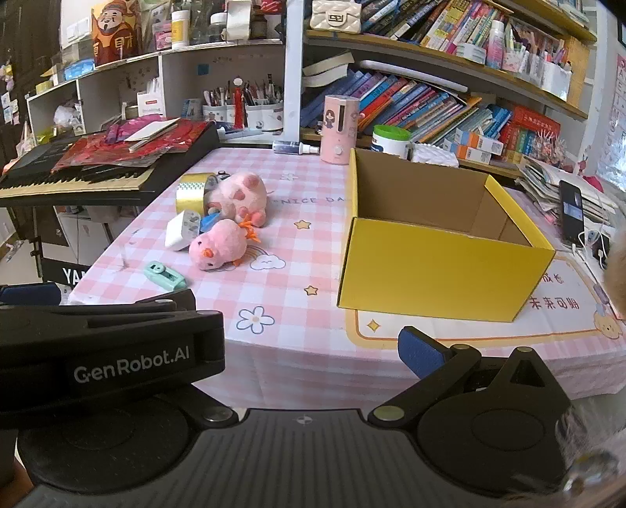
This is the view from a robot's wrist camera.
1. Tell me how far into the scene the point at column 256, row 35 sits, measured from the camera. Answer in a sentence.
I'd say 62.8 cm.
2. Measure the point at column 143, row 256 to the point at column 371, row 91, straight line. Tell me briefly.
Around 70.1 cm.
3. Camera-to-point at column 143, row 256 range? Tell me briefly.
Depth: 38.3 cm.
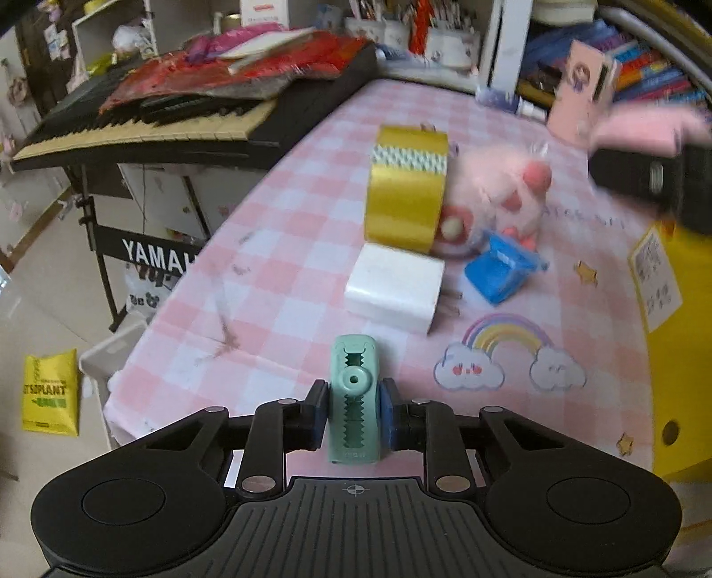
4. Tell me how far into the scene the point at column 485, row 375 sits, measured from the camera. Answer in a sentence.
I'd say 18.1 cm.
5. Measure the point at column 500, row 467 to the point at column 421, row 362, straight line. Tell me briefly.
Around 11.7 cm.
6. Camera-to-point at column 345, row 143 range? Tell me briefly.
Depth: 32.6 cm.
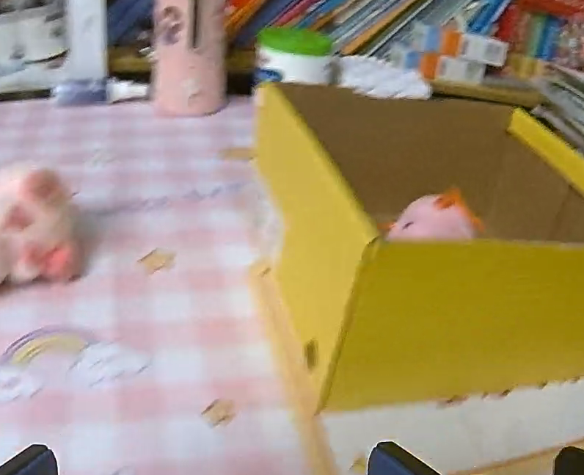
7. Tell me how far into the scene the point at column 384, row 249 sits, measured from the camera. Answer in a sentence.
I'd say 23.8 cm.
8. Measure the point at column 359, row 130 to the point at column 226, row 299, straight line. Tell me briefly.
Around 18.0 cm.
9. Camera-to-point at column 381, row 346 range? Tell me briefly.
Depth: 27.6 cm.
